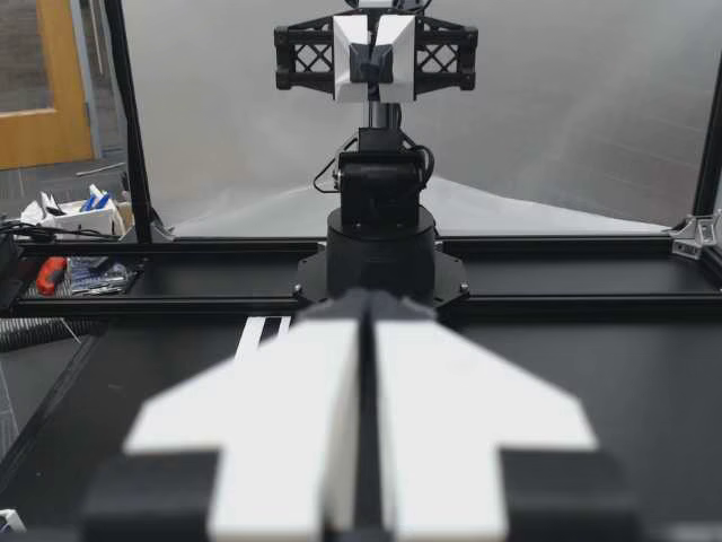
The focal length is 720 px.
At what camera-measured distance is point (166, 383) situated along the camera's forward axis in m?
0.644

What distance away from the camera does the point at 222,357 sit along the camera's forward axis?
0.678m
